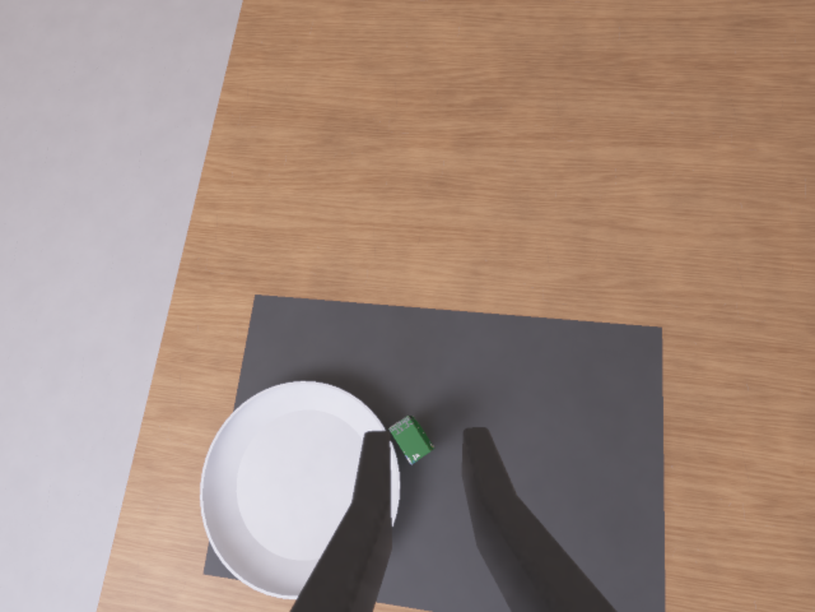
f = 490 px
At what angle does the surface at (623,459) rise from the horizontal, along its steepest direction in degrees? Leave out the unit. 0
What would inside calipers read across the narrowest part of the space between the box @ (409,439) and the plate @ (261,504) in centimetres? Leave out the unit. 0.7
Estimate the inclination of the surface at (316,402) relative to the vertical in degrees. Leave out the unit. 64
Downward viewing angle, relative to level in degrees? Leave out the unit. 75
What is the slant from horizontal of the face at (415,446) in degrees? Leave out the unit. 0
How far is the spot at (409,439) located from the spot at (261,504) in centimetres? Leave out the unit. 16.4
